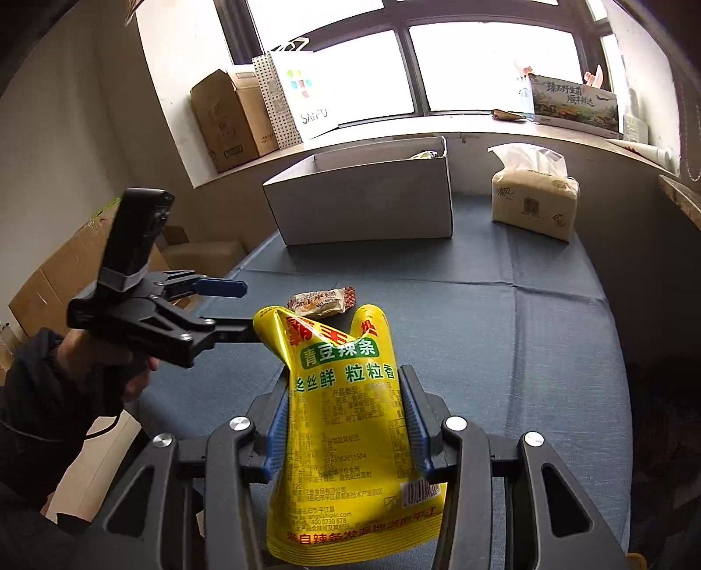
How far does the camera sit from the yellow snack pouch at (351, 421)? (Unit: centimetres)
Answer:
9.2 centimetres
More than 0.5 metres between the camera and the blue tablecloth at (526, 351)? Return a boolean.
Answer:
false
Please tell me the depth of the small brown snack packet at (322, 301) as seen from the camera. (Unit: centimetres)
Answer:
29.1 centimetres
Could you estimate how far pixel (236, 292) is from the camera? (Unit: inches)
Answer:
10.8 inches
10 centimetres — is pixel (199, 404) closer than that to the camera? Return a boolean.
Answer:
false
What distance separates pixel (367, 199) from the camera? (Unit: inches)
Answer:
14.4 inches
